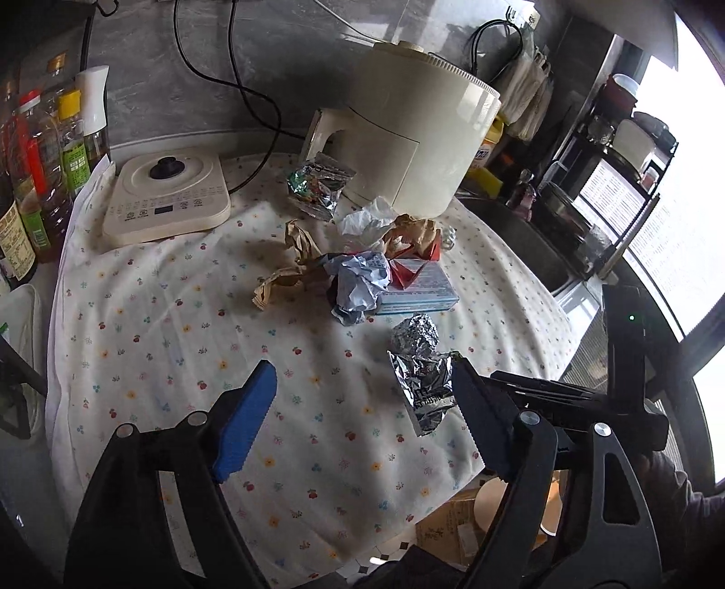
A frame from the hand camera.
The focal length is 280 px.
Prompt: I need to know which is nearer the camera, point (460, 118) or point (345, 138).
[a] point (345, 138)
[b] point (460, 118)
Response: [b]

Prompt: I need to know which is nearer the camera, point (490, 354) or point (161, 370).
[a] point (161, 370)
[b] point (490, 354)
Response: [a]

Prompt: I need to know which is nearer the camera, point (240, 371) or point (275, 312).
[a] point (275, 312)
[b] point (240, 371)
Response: [b]

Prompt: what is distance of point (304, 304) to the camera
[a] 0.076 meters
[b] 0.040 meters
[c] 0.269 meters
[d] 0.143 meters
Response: [c]

